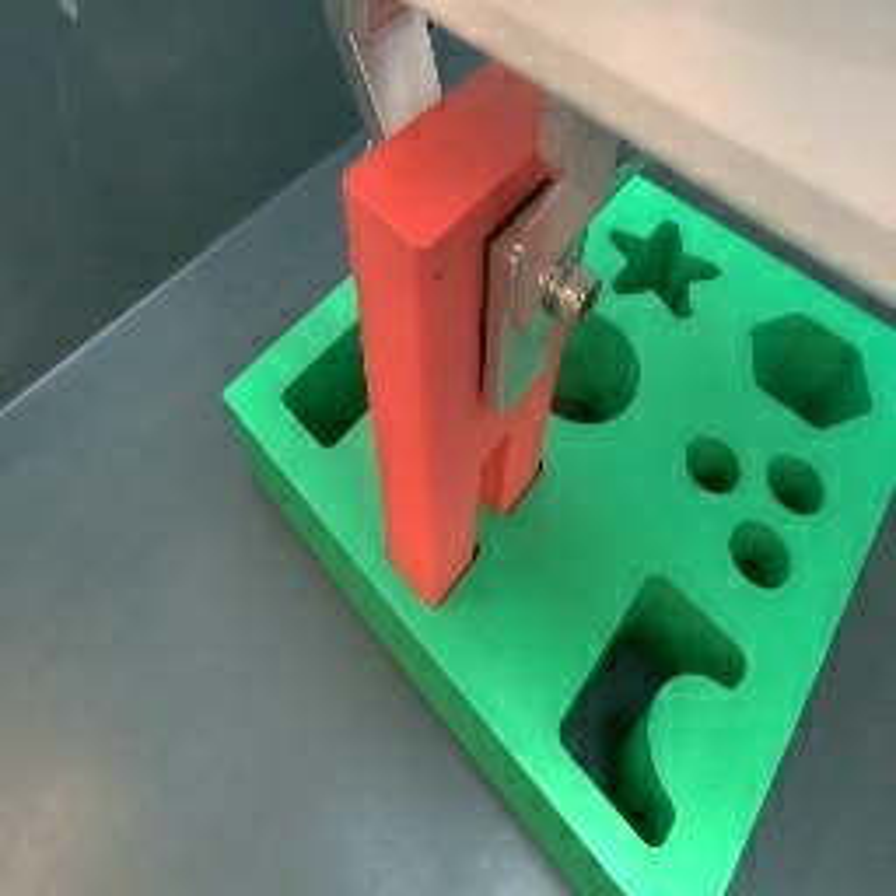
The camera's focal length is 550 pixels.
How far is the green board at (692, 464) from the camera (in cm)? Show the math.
Real size ~ 24.2 cm
Edge pixels: (414, 680), (873, 324)
Size in pixels = sqrt((873 - 414)**2 + (680 - 324)**2) = 581 px
Depth = focal length * real size / size in pixels = 550 * 24.2 / 581 = 22.9 cm
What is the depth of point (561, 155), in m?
0.106
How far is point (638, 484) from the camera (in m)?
0.218
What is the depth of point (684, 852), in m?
0.161
